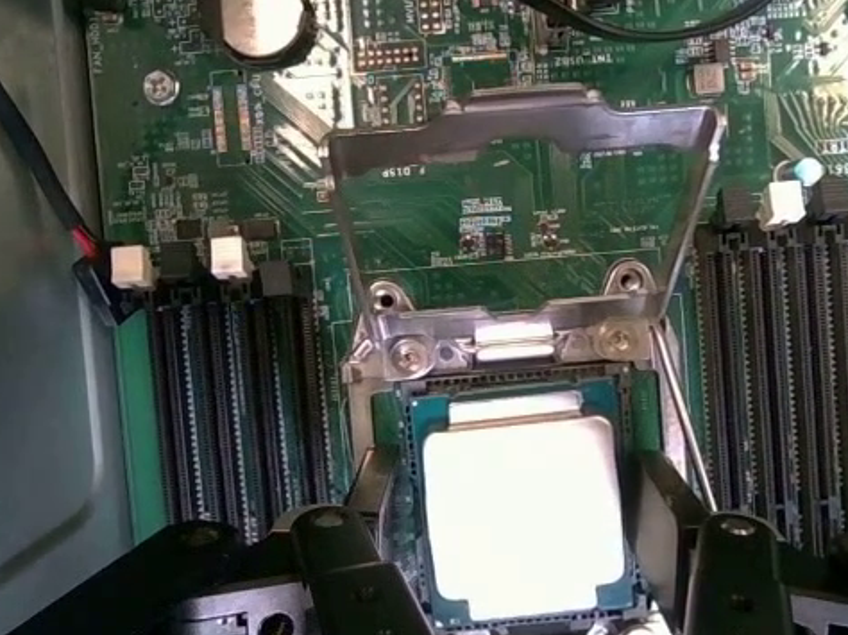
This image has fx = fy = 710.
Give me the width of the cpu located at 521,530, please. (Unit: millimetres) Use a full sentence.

The span of the cpu located at 521,530 from edge to edge is 43 millimetres.

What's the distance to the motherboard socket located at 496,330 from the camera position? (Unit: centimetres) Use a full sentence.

The camera is separated from the motherboard socket located at 496,330 by 15.8 centimetres.

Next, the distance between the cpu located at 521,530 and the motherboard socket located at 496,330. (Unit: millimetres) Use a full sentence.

The segment joining the cpu located at 521,530 and the motherboard socket located at 496,330 has a length of 45 millimetres.

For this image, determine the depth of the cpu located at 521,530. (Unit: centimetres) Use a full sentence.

Measured from the camera, the cpu located at 521,530 is 15.6 centimetres away.

